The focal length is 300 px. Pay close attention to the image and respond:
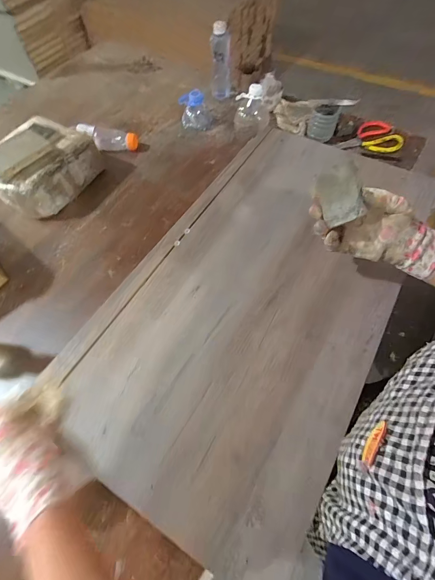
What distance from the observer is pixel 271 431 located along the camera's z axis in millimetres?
375

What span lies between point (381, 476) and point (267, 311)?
0.840 ft

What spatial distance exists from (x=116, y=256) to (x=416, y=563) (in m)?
0.631

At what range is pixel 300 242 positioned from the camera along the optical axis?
1.671ft

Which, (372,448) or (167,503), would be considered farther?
(167,503)

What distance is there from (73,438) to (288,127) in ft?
2.876

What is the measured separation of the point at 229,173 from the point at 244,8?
1825mm

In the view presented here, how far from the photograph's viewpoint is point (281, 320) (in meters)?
0.441

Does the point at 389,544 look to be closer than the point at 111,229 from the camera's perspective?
Yes

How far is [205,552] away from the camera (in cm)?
31.1

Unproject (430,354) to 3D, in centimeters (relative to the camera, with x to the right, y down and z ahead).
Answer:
(21.4, 6.5, 29.9)

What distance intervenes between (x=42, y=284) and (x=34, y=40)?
2.422 meters

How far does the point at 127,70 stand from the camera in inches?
40.02

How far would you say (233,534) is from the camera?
31.9cm

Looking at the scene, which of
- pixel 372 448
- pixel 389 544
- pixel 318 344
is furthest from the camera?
pixel 318 344

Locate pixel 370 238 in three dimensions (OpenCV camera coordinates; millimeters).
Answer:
(207, -69, 405)

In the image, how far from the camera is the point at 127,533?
0.417 meters

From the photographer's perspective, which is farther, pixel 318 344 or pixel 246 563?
pixel 318 344

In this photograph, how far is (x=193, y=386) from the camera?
402 millimetres

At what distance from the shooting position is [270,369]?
1.346 ft

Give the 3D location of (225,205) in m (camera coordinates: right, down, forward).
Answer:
(0.015, -0.157, 0.556)

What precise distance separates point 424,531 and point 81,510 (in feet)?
1.431

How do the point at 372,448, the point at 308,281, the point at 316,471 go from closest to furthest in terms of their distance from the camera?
the point at 372,448
the point at 316,471
the point at 308,281
